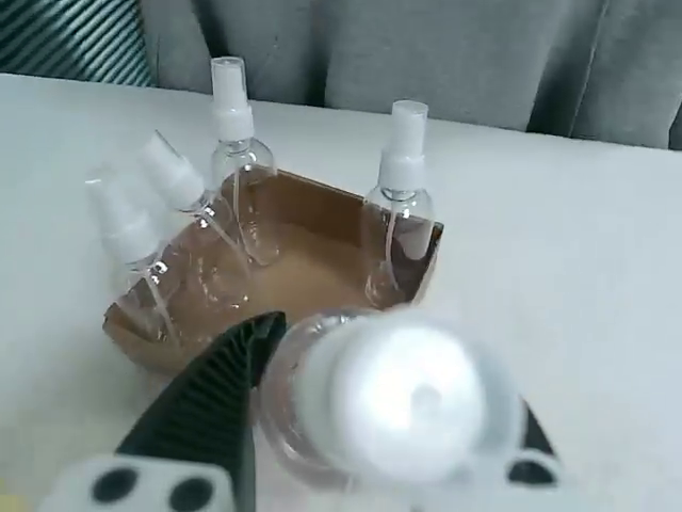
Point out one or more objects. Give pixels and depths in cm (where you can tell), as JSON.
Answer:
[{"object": "spray-topped bottle", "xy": [410, 417]}, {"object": "cardboard box", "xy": [310, 283], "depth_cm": 36.2}]

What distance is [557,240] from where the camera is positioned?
40.2cm

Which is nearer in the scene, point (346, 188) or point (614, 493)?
point (614, 493)

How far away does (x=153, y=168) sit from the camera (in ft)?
0.78

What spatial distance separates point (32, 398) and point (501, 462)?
0.31 meters

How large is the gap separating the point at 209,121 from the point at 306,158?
0.344 ft

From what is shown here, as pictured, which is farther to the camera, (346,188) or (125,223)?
(346,188)

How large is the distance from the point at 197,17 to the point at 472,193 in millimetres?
311

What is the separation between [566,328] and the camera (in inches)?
13.72

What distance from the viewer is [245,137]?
282mm

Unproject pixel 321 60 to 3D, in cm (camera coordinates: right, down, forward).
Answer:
(-2.9, -19.3, 47.5)

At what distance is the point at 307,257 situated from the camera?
0.38 m

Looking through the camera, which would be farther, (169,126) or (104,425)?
(169,126)

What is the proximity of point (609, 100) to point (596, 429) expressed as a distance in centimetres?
29.6

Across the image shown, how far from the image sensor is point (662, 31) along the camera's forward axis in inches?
15.21

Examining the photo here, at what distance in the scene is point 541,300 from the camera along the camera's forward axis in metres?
0.36

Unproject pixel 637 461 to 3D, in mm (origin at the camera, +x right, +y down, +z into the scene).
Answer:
(174, 124, 291)

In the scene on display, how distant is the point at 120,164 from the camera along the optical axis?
433mm
